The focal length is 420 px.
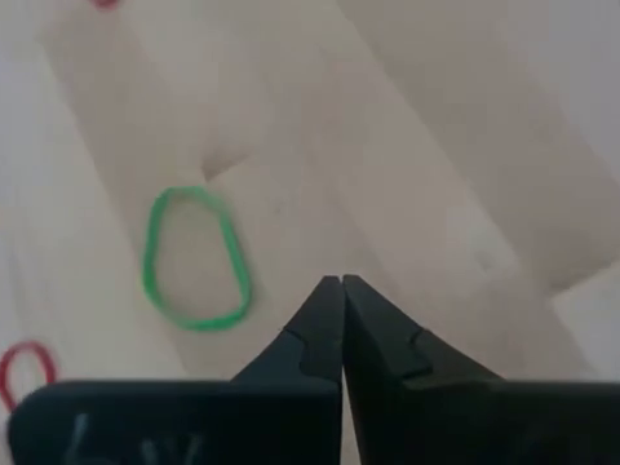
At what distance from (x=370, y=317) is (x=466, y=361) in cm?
2.0

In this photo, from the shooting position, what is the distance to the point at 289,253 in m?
0.179

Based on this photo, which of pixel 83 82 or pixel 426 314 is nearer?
pixel 426 314

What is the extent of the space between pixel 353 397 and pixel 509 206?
0.115m

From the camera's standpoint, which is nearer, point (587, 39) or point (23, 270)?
point (587, 39)

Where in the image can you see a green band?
[194, 258]

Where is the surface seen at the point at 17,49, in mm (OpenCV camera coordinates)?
(-161, -101, 226)

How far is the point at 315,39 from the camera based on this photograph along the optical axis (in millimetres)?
196

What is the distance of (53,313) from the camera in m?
0.193

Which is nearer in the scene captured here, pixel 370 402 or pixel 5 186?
pixel 370 402

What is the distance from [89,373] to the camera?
18.4cm

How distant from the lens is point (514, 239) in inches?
6.51

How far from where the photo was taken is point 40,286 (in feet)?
0.645

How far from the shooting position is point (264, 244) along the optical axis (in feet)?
0.596

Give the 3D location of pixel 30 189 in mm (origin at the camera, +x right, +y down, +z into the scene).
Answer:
(-142, -22, 207)

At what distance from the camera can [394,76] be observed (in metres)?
0.186

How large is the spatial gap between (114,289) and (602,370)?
0.199 metres

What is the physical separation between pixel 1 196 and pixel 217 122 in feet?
0.394
